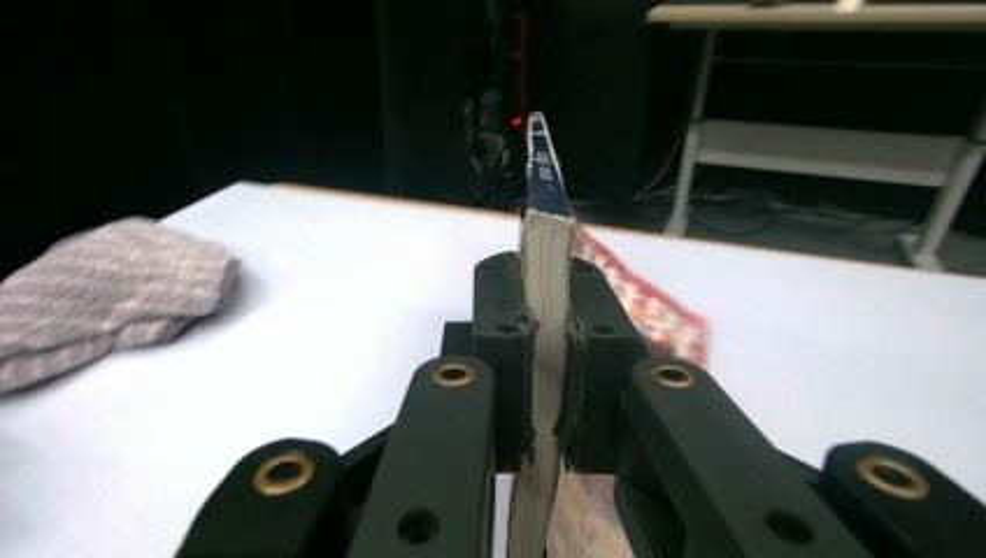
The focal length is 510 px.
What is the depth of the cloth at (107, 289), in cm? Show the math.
Actual span ~ 8.9 cm
Opposite edges: (89, 230), (126, 347)
Apparent span = sqrt((126 - 89)**2 + (347 - 230)**2) = 123 px
Depth = focal length * actual span / apparent span = 510 * 8.9 / 123 = 36.9 cm
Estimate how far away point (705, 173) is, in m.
2.031
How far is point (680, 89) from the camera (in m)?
1.760
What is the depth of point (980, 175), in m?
1.597
